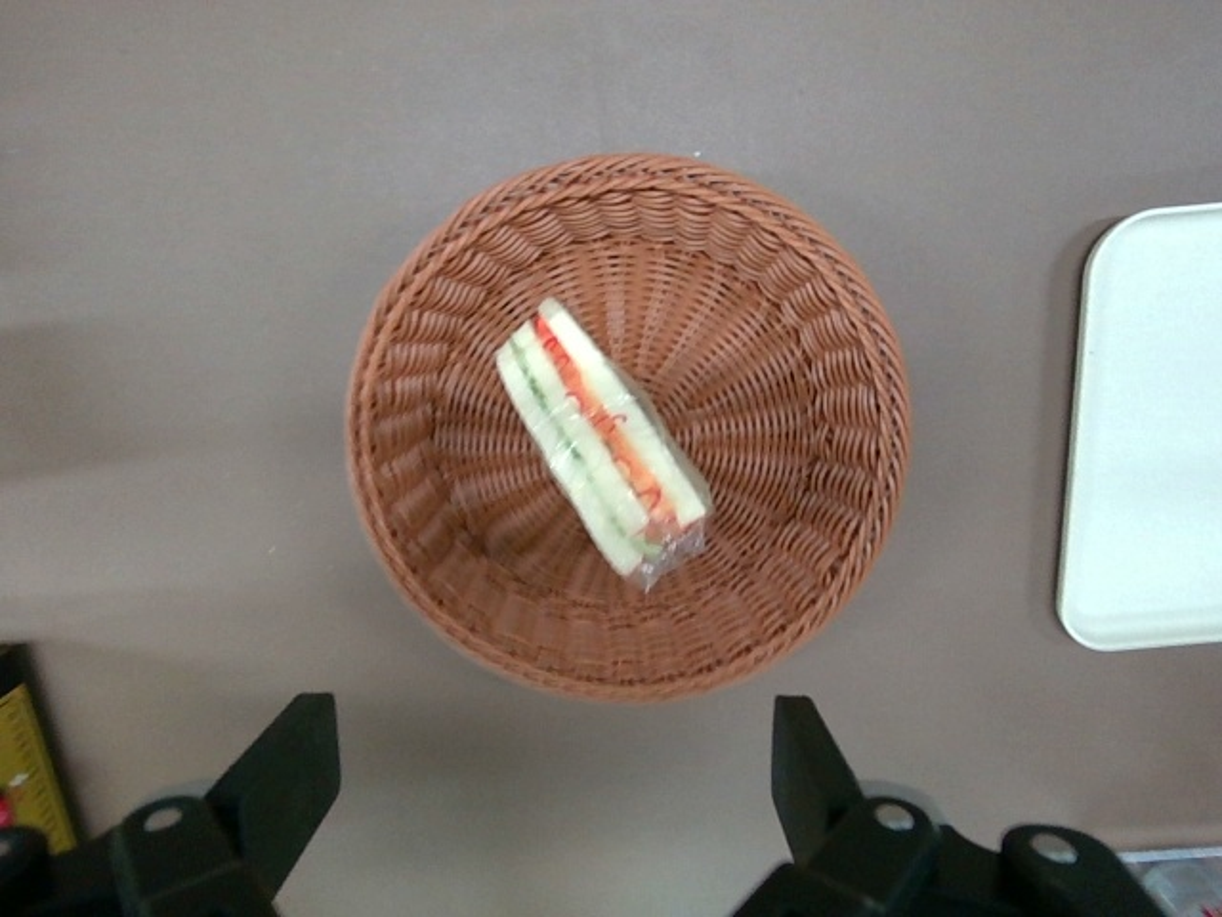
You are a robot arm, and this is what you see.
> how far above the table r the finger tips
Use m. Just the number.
0.284
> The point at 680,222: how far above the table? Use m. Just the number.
0.032
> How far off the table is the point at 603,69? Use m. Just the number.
0.000
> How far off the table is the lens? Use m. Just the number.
0.427
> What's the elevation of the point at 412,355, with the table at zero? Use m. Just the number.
0.038
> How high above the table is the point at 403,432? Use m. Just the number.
0.033
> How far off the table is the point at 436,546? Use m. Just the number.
0.033
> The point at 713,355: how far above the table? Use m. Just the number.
0.018
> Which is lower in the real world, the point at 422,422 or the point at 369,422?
point at 422,422
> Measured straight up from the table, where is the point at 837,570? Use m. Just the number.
0.052
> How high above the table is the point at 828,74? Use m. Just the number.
0.000
